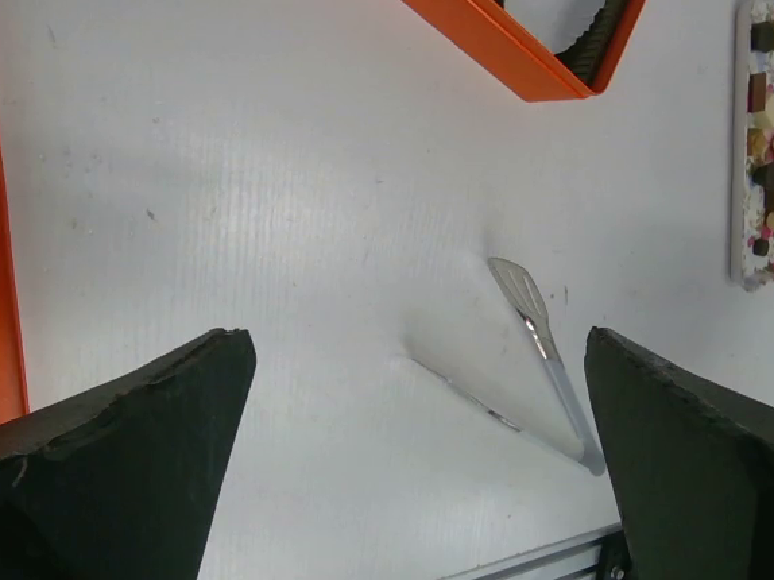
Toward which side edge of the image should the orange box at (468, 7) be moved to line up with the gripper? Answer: Left
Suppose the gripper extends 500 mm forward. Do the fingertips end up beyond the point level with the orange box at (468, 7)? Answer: Yes
